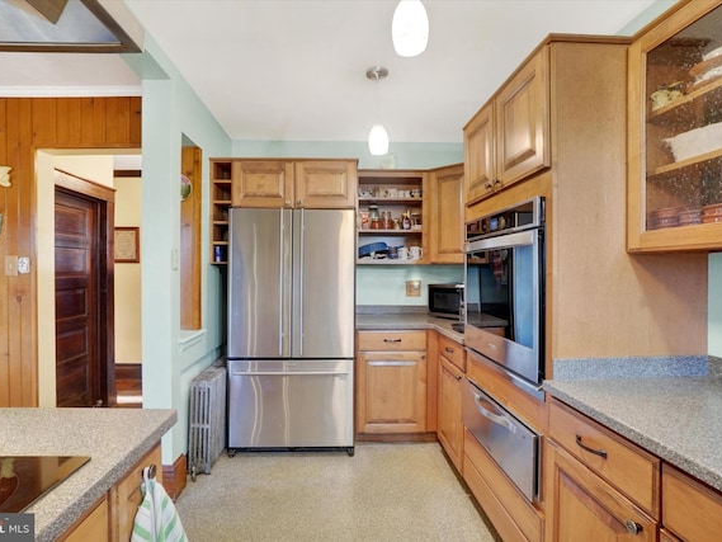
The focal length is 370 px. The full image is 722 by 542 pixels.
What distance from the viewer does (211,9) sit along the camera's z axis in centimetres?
171

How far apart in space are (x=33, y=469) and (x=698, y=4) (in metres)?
2.16

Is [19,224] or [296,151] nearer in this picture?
[19,224]

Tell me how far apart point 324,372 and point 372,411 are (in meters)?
0.50

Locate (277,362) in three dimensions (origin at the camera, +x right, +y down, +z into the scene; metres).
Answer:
(-0.60, 0.66, 2.64)

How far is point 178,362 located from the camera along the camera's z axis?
86.2 inches

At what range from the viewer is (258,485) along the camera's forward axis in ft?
7.54

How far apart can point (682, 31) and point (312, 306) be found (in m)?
2.26

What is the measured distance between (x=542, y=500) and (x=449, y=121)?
2639 mm

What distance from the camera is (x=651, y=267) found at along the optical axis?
57.2 inches

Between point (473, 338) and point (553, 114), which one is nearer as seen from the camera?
point (553, 114)

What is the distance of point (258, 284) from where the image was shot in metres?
2.64

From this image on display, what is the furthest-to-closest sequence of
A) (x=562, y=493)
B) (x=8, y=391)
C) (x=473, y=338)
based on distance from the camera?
(x=8, y=391) → (x=473, y=338) → (x=562, y=493)

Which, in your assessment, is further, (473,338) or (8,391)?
(8,391)

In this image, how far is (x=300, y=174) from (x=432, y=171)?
3.64 ft

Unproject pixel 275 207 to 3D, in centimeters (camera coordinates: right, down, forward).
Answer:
(-65, -48, 279)

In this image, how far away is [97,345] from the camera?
3436mm

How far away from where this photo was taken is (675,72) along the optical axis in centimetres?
131

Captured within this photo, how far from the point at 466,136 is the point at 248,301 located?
1.83 metres

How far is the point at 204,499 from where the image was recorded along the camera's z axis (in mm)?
2154

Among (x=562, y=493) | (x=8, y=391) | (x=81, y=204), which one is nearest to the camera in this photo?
(x=562, y=493)

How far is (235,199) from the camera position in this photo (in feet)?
9.20

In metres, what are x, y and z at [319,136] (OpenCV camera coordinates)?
(-0.38, -1.22, 3.34)
